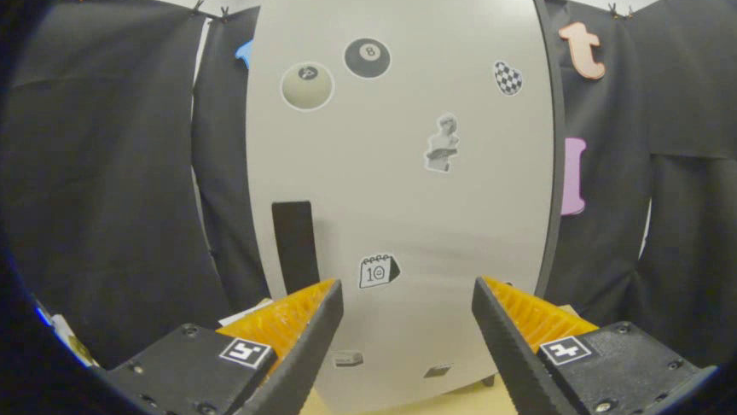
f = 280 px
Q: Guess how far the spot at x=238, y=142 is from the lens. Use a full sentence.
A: The distance from the camera to the spot at x=238, y=142 is 34.3 in.
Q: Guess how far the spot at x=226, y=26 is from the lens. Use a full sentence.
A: The distance from the camera to the spot at x=226, y=26 is 30.4 in.
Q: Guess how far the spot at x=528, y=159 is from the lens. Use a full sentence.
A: The distance from the camera to the spot at x=528, y=159 is 11.9 in.
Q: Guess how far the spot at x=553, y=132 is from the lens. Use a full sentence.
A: The distance from the camera to the spot at x=553, y=132 is 11.8 in.
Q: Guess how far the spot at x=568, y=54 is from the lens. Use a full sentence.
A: The distance from the camera to the spot at x=568, y=54 is 25.5 in.
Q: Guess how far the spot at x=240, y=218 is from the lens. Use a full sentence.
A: The distance from the camera to the spot at x=240, y=218 is 36.5 in.
